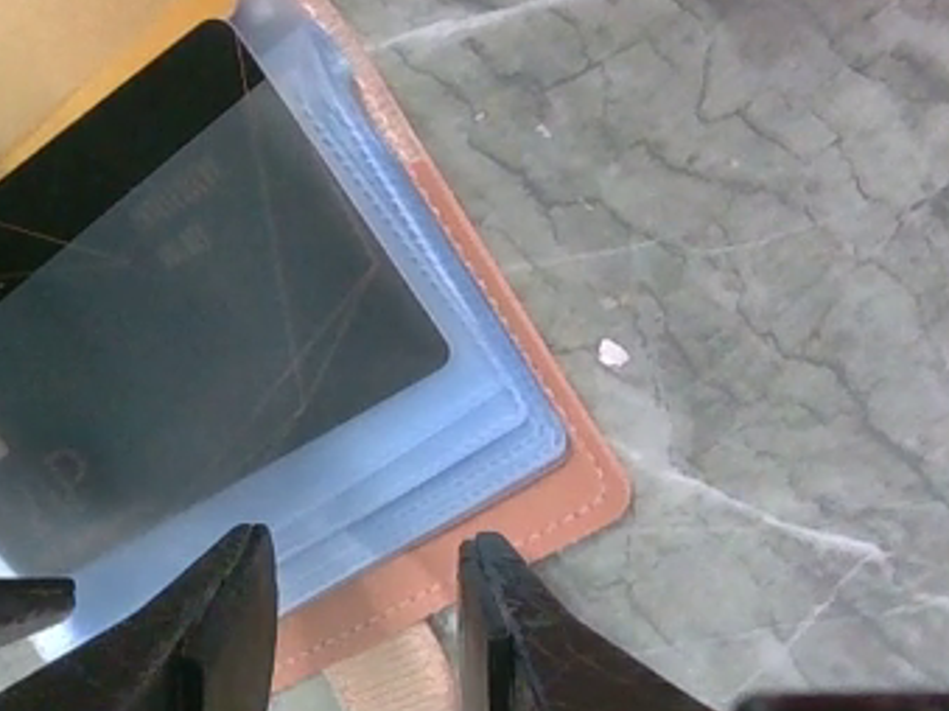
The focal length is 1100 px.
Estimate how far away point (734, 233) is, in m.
0.148
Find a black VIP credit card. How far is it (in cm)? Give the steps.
Position in the image: (166, 303)
Opposite edges: (15, 174), (233, 482)
Size in the image = sqrt((233 - 15)^2 + (482 - 174)^2) = 377 px
Physical size ≈ 5.5 cm
Depth = focal length * physical size / size in the image = 1100 * 5.5 / 377 = 16.0 cm
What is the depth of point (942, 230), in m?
0.140
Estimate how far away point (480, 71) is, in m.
0.152
